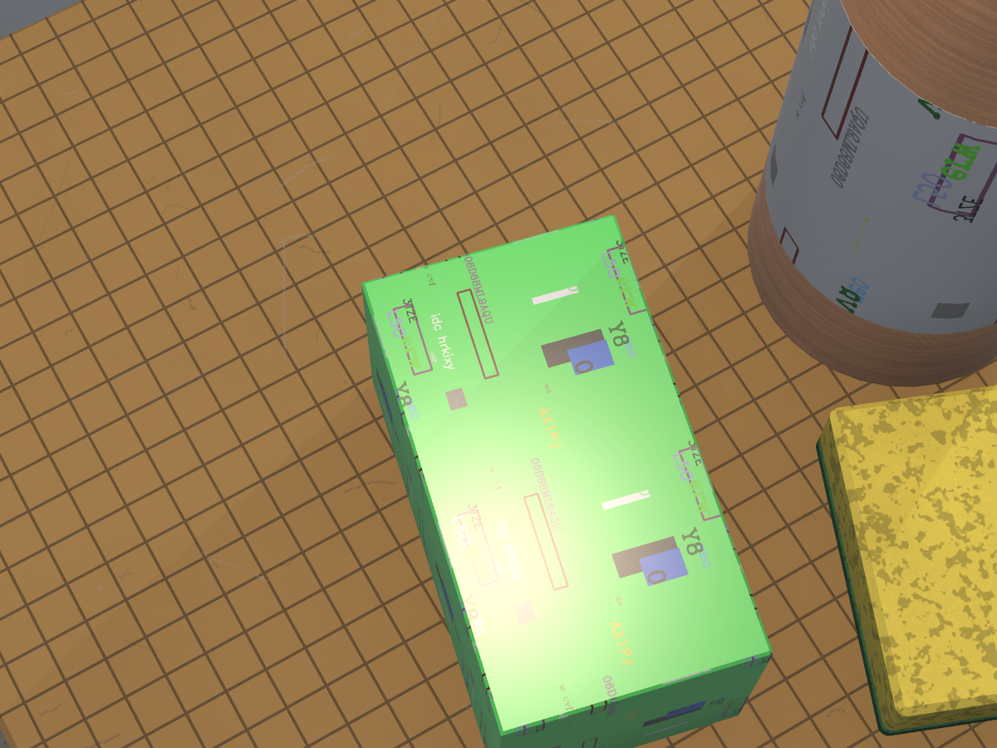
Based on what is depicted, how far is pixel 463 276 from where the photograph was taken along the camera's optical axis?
1.759ft

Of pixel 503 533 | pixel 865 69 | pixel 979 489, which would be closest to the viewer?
pixel 865 69

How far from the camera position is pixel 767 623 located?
0.58 meters

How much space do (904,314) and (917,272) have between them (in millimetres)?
27

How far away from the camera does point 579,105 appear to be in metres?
0.64

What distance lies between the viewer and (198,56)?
0.64m

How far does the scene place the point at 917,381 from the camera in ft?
1.97

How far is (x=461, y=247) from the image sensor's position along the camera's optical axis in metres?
0.62

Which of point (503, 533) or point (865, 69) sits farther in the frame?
point (503, 533)

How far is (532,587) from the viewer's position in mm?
506

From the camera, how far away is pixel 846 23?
471 mm

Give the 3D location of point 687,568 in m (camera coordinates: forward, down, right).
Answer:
(0.508, 0.048, 0.046)

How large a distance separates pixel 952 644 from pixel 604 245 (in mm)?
139

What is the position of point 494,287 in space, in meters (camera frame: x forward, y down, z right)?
(0.535, -0.022, -0.001)

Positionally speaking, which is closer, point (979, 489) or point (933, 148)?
point (933, 148)

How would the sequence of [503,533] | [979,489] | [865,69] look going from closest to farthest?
[865,69] < [503,533] < [979,489]

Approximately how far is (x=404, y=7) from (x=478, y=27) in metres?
0.02

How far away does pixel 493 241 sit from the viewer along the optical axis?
619 millimetres

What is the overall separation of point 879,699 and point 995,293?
0.11 m

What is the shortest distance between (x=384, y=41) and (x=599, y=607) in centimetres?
22.0

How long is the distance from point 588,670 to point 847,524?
0.348ft

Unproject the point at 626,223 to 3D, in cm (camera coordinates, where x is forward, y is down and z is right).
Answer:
(62.1, -4.5, 3.8)
